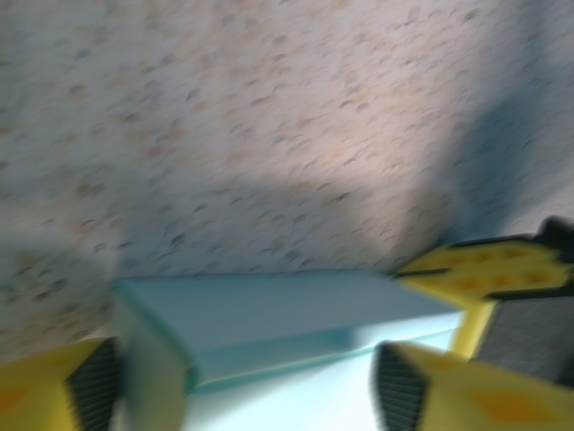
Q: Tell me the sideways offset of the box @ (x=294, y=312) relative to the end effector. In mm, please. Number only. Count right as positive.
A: 12
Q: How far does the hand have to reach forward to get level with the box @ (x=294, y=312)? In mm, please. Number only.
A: 13
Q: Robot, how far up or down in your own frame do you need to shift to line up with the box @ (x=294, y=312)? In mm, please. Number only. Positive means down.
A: -4
